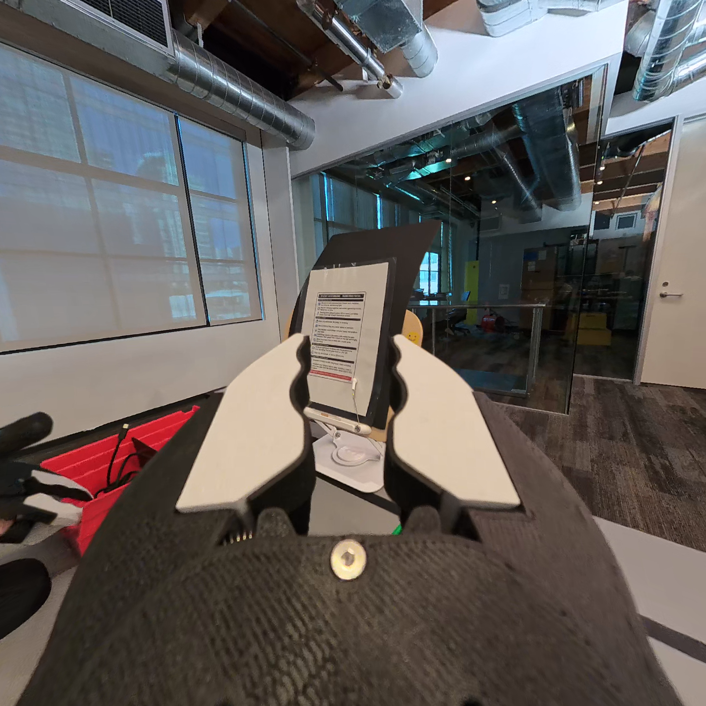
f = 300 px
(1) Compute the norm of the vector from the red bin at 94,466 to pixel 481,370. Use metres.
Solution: About 3.854 metres.
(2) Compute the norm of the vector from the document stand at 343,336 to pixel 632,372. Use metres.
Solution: About 3.924 metres.
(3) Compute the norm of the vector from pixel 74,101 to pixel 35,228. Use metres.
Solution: About 1.035 metres.
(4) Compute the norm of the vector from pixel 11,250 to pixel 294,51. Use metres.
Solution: About 2.600 metres.
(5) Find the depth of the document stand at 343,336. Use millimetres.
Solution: About 587 millimetres.
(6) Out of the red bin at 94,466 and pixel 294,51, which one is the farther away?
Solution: Pixel 294,51.
